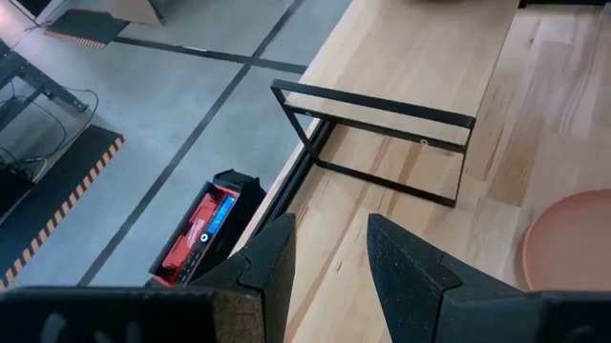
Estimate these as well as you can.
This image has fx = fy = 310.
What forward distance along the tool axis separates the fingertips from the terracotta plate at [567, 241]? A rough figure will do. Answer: 19 cm.
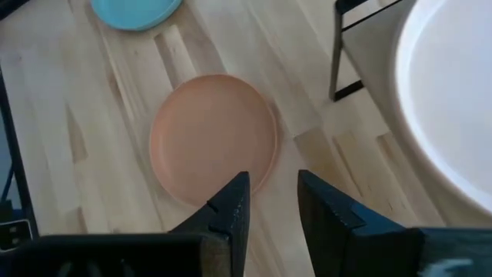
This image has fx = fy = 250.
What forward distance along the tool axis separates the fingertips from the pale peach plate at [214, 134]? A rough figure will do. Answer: 25 cm.
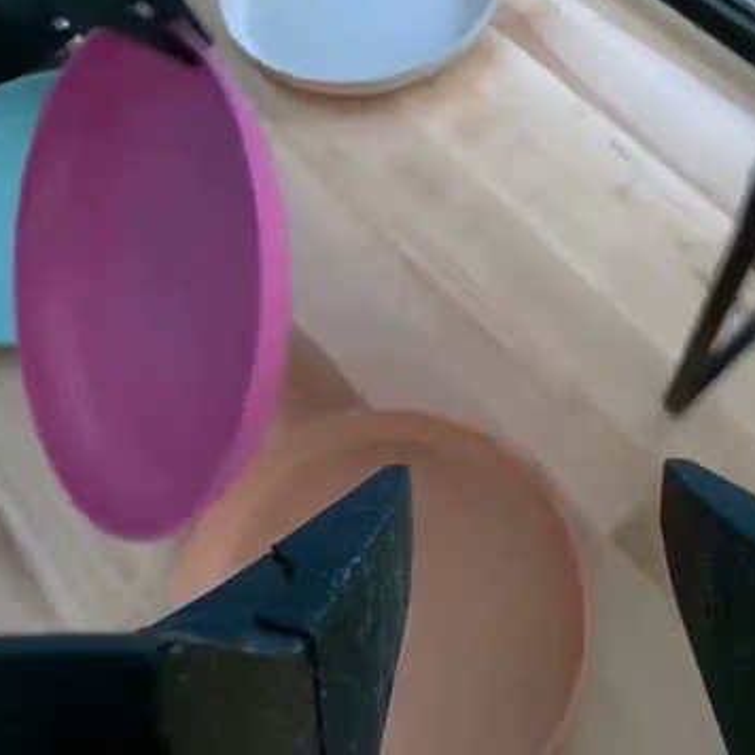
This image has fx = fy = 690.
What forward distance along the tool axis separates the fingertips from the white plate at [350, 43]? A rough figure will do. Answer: 40 cm.
